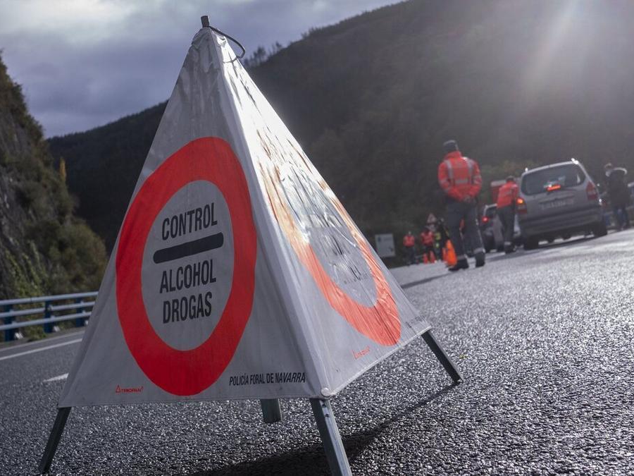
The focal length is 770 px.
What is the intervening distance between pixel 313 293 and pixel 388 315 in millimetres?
565

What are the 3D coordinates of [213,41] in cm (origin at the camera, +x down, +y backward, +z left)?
(-67, -264, 35)

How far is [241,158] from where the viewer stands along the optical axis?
2.29 meters

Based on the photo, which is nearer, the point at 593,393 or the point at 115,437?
the point at 593,393

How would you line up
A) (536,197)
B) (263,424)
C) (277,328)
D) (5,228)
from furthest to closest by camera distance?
(5,228) > (536,197) > (263,424) > (277,328)

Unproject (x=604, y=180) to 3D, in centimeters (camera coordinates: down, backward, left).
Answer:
(-147, -1953, -730)

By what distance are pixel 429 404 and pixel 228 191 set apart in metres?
1.16

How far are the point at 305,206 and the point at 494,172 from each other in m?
62.4

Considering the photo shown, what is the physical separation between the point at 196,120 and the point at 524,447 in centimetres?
143

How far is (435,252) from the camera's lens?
3433 cm

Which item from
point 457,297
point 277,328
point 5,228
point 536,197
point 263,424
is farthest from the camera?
point 5,228

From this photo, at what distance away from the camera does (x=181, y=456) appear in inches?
106

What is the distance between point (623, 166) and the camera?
6601cm

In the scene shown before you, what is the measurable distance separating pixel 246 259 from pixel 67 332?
42.9ft

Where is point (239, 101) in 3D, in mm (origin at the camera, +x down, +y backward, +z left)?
(-443, -2498, 250)

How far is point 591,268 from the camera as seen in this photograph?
7558mm

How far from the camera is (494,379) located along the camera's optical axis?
315 cm

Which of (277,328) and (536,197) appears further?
(536,197)

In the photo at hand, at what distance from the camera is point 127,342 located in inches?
95.3

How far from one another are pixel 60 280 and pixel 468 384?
20531 millimetres

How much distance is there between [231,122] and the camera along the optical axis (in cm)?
238

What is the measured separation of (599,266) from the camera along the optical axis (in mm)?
7643
